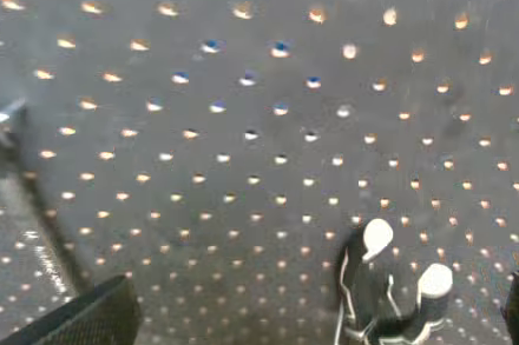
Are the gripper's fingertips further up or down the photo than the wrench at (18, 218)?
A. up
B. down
B
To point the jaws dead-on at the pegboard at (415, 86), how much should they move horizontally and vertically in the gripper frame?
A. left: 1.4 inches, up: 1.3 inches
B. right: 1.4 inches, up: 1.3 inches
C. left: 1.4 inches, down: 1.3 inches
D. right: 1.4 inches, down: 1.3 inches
B
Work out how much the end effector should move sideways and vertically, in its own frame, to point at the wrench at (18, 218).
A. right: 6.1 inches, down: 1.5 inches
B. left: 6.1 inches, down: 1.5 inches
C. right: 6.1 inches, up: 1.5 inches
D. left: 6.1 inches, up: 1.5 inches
B
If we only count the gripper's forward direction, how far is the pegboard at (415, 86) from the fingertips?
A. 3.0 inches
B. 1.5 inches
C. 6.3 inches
A
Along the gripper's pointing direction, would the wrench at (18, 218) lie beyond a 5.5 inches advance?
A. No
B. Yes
A
